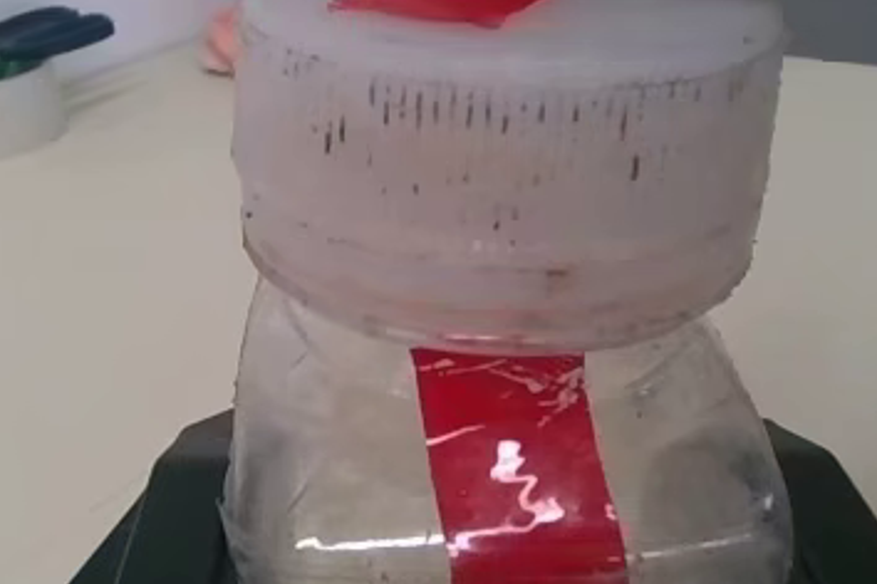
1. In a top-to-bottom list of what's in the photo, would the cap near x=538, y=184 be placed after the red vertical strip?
no
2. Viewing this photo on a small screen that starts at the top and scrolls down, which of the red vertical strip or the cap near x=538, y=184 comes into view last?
the red vertical strip
